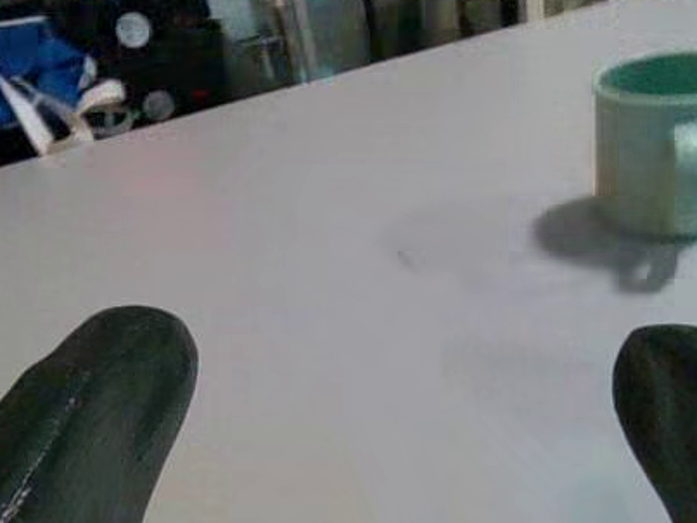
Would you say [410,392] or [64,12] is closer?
[410,392]

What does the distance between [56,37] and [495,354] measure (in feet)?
2.621

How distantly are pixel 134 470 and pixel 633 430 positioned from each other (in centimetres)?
6.8

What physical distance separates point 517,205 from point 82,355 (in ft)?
1.211

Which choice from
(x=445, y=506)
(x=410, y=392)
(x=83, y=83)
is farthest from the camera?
(x=83, y=83)

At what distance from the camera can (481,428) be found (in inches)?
10.81

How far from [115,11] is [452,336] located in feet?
2.574

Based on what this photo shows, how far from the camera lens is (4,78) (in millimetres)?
729

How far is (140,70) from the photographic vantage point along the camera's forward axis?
0.954 m

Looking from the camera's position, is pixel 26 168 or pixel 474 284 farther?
pixel 26 168

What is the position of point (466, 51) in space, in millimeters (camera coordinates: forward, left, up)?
(772, -128, 229)

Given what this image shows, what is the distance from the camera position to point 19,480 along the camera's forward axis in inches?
2.40

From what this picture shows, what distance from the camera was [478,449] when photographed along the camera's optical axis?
0.869 feet

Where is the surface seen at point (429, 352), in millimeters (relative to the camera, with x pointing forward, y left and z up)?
(321, -37, -42)

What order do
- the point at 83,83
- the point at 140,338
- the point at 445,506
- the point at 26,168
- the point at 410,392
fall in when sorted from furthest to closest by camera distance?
the point at 83,83
the point at 26,168
the point at 410,392
the point at 445,506
the point at 140,338

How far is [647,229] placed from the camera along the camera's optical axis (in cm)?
36.9

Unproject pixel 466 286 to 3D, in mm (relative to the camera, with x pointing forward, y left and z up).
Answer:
(361, -60, -13)

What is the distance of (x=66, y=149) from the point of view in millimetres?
712

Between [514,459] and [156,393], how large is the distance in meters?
0.196

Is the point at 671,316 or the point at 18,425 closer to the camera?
the point at 18,425

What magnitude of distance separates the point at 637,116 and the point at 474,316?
5.12 inches

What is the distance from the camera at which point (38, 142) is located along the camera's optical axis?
713 mm

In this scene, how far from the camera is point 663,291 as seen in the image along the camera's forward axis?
32.5 cm
